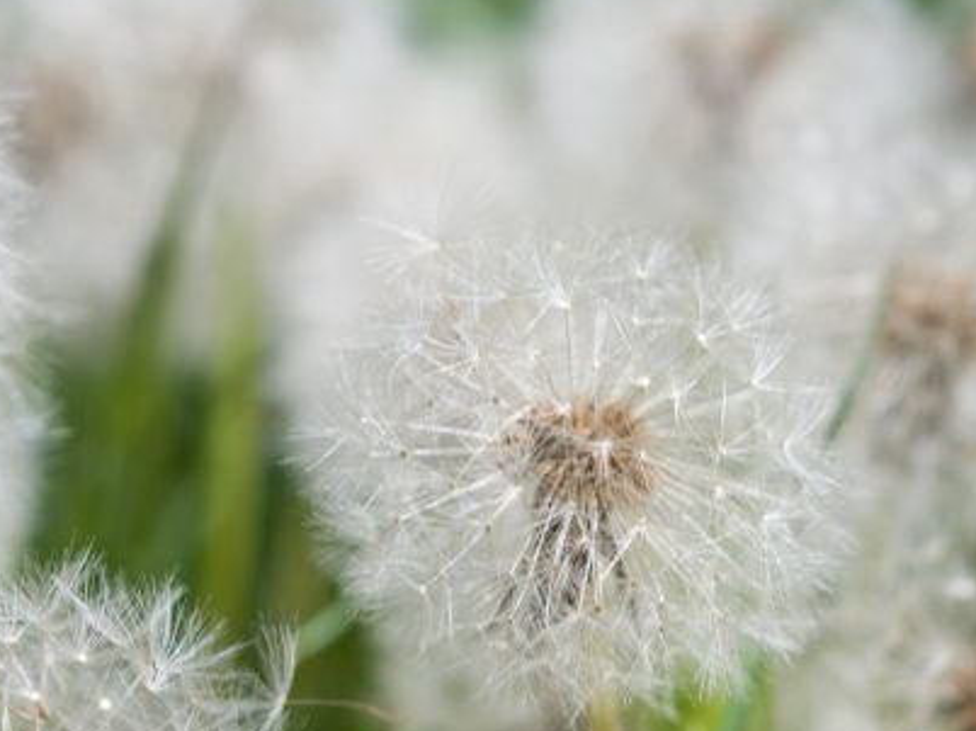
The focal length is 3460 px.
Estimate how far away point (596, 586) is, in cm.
25.0
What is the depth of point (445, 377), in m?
0.257
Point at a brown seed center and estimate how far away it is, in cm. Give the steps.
Pixel: (574, 501)
Opposite edges: (547, 625), (593, 399)
Size in the image = √((593 - 547)² + (625 - 399)²) = 231 px
Real size ≈ 1.7 cm
Depth = focal length × real size / size in the image = 3460 × 1.7 / 231 = 25.5 cm
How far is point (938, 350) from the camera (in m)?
0.311
